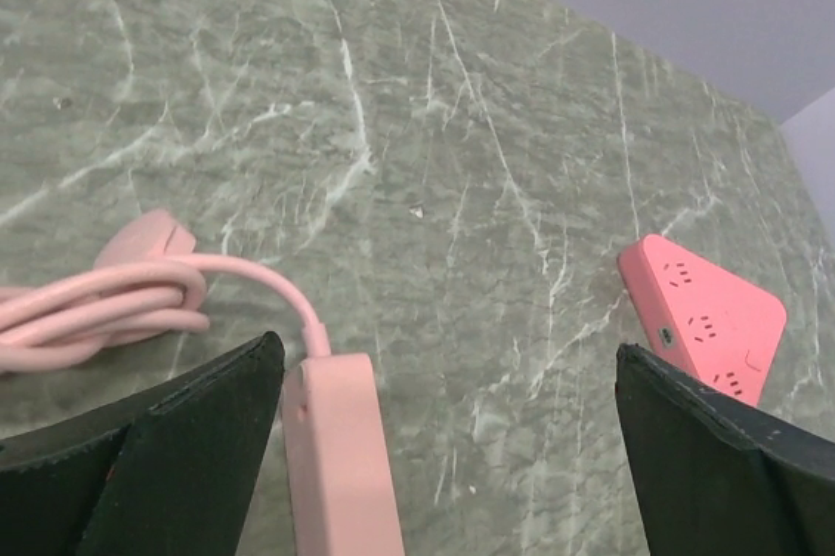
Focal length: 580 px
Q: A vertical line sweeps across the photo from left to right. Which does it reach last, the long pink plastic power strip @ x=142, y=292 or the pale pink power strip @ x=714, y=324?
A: The pale pink power strip
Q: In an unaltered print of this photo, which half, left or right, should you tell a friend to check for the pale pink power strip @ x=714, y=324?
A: Right
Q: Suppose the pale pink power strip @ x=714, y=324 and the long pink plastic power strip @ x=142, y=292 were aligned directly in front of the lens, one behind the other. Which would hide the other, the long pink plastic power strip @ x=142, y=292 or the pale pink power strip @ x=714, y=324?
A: The long pink plastic power strip
